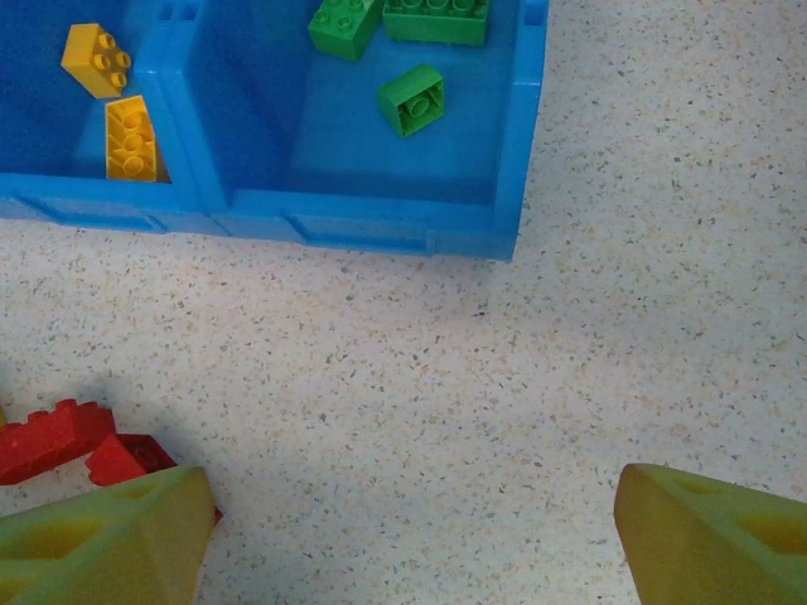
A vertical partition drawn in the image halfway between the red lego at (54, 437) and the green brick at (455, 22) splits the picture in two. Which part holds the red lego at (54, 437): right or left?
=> Left
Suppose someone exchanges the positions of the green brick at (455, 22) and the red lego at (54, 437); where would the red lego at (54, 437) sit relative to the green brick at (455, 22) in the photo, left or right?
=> Right
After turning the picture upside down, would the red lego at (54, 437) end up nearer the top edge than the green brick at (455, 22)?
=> Yes
